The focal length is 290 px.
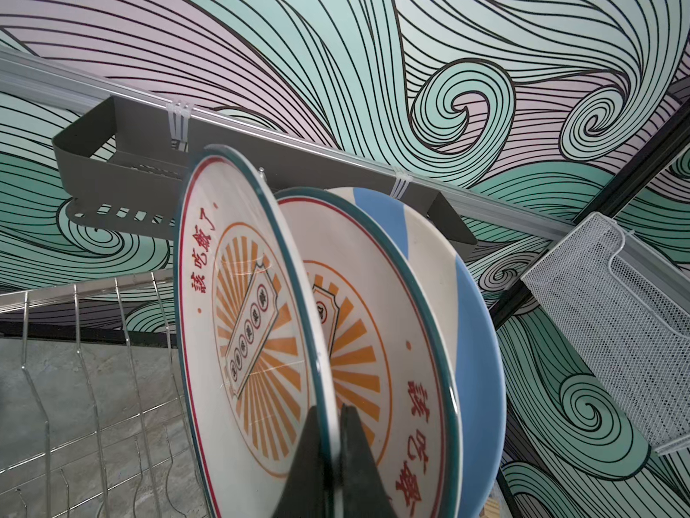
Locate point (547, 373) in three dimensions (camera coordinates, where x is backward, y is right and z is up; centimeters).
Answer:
(-58.4, 39.0, -20.7)

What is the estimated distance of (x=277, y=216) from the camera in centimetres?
8.4

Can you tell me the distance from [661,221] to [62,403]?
0.93 meters

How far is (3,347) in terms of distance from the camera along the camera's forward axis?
418 mm

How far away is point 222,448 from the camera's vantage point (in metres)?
0.18

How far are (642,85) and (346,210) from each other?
529mm

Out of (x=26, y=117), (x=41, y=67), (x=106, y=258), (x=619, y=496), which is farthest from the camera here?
(x=619, y=496)

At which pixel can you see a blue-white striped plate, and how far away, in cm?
(465, 336), 13.5 cm

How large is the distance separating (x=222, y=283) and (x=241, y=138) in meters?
0.21

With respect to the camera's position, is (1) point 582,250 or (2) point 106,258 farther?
(1) point 582,250

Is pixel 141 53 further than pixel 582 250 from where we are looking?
No

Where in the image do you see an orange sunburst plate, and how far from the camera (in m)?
(247, 314), 0.154 m

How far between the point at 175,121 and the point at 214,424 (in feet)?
0.91

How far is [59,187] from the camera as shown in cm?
35.6

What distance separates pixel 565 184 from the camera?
49.9 centimetres

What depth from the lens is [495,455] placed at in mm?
125

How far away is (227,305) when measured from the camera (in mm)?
172

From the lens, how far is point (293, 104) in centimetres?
34.7

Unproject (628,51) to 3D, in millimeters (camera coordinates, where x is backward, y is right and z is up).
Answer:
(-381, 356, 246)
